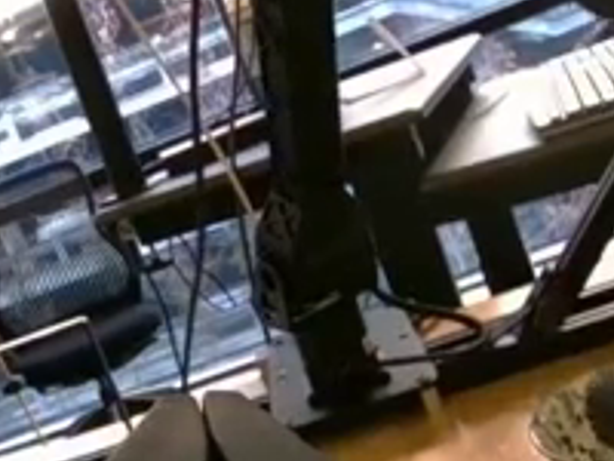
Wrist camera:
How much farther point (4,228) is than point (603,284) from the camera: 231.1 cm.
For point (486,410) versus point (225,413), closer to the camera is point (225,413).
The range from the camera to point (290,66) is 66.0 cm.
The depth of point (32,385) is 280.0 cm.
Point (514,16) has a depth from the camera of 307.1 cm.
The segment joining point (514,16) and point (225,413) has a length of 309.8 cm.
